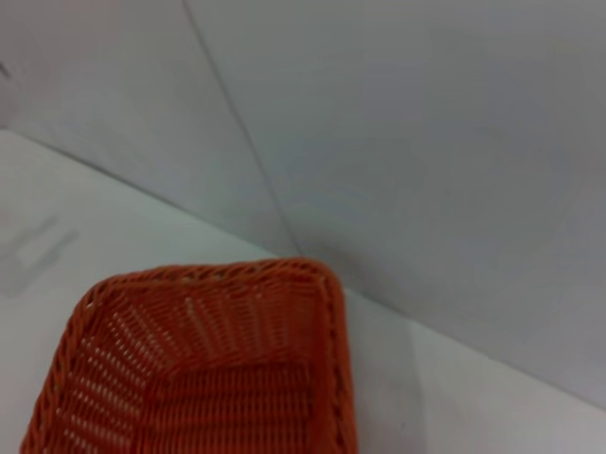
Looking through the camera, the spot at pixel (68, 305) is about 598 millimetres away.
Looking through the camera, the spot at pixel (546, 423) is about 439 millimetres away.
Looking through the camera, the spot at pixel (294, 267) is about 459 millimetres away.
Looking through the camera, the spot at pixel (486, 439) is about 440 millimetres away.
